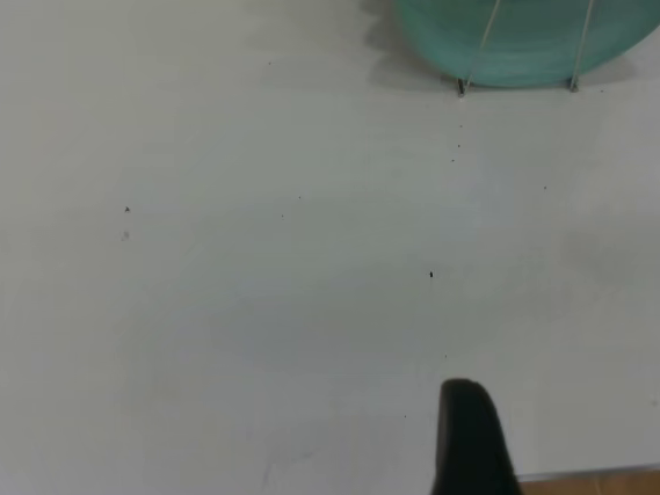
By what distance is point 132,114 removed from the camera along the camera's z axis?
1.781 feet

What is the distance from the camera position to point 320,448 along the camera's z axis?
0.421 metres

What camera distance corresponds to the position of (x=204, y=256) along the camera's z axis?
1.588 feet

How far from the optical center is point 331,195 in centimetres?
50.5

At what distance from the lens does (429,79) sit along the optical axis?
1.816 ft

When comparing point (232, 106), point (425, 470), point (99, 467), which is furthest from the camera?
point (232, 106)

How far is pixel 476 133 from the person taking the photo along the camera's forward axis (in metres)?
0.528

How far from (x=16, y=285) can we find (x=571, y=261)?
369 millimetres

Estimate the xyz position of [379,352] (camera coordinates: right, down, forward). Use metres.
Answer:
(0.032, 0.067, 0.448)

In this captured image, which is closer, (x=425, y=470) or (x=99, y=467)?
(x=425, y=470)

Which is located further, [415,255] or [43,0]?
[43,0]

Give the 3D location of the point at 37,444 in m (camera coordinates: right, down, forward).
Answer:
(-0.174, 0.118, 0.426)

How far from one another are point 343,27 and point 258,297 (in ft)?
0.806

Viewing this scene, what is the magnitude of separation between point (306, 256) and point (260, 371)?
0.086 m

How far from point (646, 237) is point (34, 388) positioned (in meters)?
0.410

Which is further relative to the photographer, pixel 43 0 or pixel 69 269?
pixel 43 0

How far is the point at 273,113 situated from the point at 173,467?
10.53 inches

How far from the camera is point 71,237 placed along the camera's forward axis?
1.620 ft

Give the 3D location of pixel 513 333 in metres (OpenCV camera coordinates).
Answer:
(0.117, 0.055, 0.452)

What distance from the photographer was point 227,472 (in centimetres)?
41.5

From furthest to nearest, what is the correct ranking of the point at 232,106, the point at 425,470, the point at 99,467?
the point at 232,106, the point at 99,467, the point at 425,470

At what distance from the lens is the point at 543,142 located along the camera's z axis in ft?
1.715

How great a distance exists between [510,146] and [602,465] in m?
0.230
